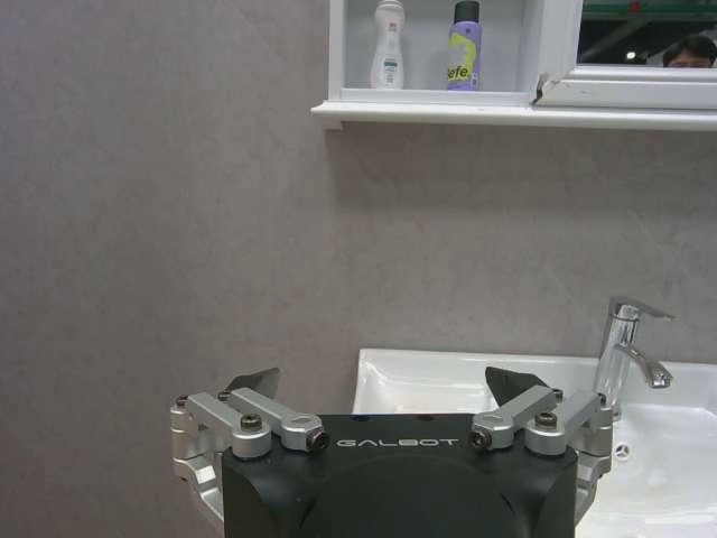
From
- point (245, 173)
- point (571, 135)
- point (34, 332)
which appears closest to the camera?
point (571, 135)

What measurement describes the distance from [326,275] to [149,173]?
34.5 cm

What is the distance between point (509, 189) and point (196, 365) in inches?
24.80

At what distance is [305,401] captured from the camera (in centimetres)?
79.7

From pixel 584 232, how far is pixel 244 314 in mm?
593

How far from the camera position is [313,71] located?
69.6 cm

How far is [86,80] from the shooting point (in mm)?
717

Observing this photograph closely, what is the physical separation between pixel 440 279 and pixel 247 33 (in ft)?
1.658

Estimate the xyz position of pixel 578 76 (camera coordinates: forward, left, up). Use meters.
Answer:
(0.573, -0.286, 0.261)

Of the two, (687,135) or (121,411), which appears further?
(121,411)

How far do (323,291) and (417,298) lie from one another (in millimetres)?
162

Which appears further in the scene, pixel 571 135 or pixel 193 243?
pixel 193 243

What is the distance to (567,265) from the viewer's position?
733 millimetres

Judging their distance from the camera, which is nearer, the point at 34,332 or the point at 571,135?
the point at 571,135

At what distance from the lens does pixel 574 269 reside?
0.734 m

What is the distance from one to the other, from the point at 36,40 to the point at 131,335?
51.2 cm

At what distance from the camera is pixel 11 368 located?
2.718 feet

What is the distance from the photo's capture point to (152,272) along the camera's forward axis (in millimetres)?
776

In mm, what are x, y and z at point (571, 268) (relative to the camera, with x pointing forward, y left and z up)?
(734, -353, 12)

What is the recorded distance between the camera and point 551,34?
1.853 feet

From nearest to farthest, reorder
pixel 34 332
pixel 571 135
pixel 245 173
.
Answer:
pixel 571 135, pixel 245 173, pixel 34 332

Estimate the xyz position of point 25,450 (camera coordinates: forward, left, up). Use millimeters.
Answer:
(864, 663, -345)

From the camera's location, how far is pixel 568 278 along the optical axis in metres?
0.737
